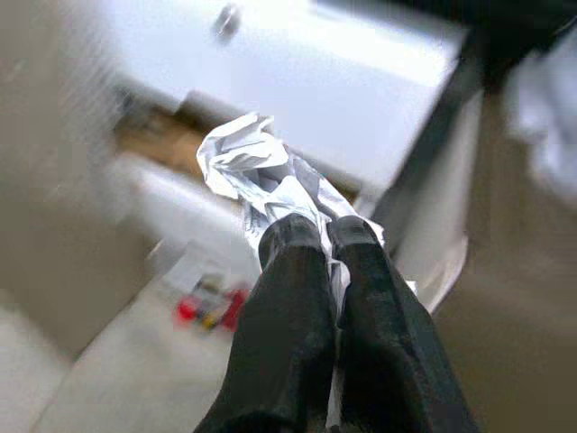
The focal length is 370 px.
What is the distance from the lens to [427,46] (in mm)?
317

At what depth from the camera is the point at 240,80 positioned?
15.89 inches

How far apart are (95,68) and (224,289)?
63.9cm

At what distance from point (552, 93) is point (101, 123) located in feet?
1.661

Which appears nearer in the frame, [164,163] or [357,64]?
[357,64]

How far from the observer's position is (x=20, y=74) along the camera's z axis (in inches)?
15.37

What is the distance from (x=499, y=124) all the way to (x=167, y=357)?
85.1 cm

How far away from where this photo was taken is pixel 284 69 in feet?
1.222

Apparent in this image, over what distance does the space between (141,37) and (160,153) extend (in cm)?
21.1

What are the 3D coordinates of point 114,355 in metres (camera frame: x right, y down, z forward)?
(-0.415, 0.342, 0.870)

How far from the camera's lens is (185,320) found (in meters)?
0.941

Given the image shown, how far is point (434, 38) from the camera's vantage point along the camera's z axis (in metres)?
0.308

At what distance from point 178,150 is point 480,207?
477 millimetres

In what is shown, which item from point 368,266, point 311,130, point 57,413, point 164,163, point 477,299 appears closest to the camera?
point 368,266

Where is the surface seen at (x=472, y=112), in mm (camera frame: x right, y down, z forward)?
(177, -96, 349)

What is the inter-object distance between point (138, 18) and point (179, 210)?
29.4 cm

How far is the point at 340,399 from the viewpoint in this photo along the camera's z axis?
0.066 m

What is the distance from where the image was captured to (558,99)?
31.9 cm

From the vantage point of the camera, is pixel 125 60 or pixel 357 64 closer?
pixel 357 64

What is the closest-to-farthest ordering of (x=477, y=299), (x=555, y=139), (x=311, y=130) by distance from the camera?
1. (x=477, y=299)
2. (x=555, y=139)
3. (x=311, y=130)

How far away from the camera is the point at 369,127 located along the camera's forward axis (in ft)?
1.235

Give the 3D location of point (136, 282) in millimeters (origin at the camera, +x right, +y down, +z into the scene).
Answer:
(-387, 180, 933)

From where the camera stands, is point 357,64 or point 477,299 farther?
point 357,64
